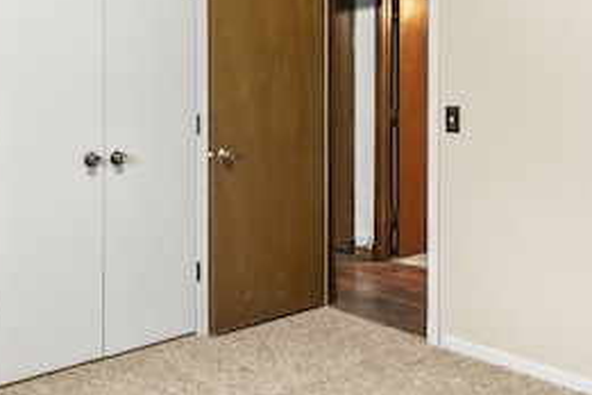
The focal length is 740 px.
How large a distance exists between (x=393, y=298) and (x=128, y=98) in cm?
213

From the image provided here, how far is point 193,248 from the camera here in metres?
3.78

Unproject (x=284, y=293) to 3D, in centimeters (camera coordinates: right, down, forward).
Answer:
(-6, 55, 413)

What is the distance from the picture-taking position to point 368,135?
575 centimetres

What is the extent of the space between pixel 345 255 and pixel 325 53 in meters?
2.16

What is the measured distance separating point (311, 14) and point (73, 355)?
86.8 inches

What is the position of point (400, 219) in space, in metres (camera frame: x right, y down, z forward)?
(0.82, 0.17, 5.78)

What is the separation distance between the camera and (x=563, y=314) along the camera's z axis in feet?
10.4

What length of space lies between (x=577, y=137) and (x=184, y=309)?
6.69 ft

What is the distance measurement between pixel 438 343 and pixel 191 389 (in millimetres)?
1296

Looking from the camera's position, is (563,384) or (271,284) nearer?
(563,384)

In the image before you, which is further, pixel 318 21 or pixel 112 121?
pixel 318 21

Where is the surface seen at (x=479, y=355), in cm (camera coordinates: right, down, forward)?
(88, 75, 350)

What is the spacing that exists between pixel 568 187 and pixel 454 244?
0.66 metres

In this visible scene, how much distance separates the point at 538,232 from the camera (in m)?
3.24

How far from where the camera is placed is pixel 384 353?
3570 millimetres

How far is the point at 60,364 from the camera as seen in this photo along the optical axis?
326 centimetres

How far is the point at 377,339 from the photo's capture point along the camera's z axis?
3.77 meters

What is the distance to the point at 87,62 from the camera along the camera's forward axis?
3285mm

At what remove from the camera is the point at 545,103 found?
3177mm

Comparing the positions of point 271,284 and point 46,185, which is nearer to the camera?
point 46,185
